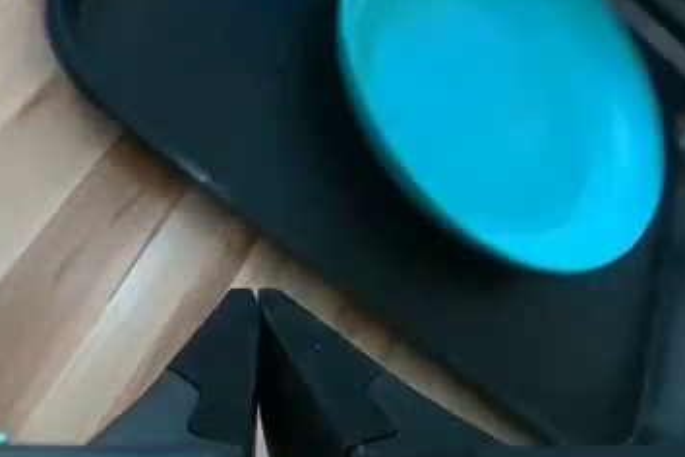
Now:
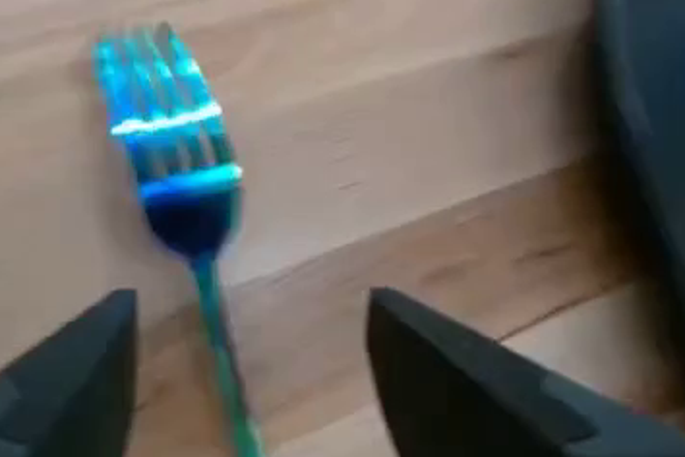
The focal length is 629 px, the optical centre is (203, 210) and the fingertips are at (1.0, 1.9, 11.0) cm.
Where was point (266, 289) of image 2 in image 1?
out of view
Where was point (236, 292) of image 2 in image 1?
out of view
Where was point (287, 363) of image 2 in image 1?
[1, 378]
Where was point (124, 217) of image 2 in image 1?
out of view
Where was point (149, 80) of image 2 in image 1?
out of view
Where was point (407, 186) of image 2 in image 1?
[13, 228]
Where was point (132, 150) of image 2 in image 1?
out of view
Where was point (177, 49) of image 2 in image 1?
out of view
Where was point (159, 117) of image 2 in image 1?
out of view
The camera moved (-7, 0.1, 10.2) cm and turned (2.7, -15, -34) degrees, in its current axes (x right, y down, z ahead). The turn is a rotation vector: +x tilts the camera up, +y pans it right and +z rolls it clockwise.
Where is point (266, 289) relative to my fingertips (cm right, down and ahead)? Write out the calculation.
In image 1: out of view, so can't triangulate
Depth by eye ≈ 17.3 cm
Right of the camera = (x - centre x) · depth / focal length = (266 - 203) · 17.3 / 629 = 1.7 cm
Down from the camera = (y - centre y) · depth / focal length = (289 - 210) · 17.3 / 629 = 2.2 cm
Offset = (right, down, depth) - fingertips = (1.7, 2.2, 17.3) - (1.0, 1.9, 11.0) = (0.7, 0.3, 6.3) cm
Between the fingers? no
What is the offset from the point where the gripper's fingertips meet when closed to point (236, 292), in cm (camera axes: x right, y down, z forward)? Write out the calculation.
In image 1: out of view, so can't triangulate
Depth by eye ≈ 17.1 cm
Right of the camera = (x - centre x) · depth / focal length = (236 - 203) · 17.1 / 629 = 0.9 cm
Down from the camera = (y - centre y) · depth / focal length = (292 - 210) · 17.1 / 629 = 2.2 cm
Offset = (right, down, depth) - fingertips = (0.9, 2.2, 17.1) - (1.0, 1.9, 11.0) = (-0.1, 0.3, 6.1) cm
Between the fingers? no
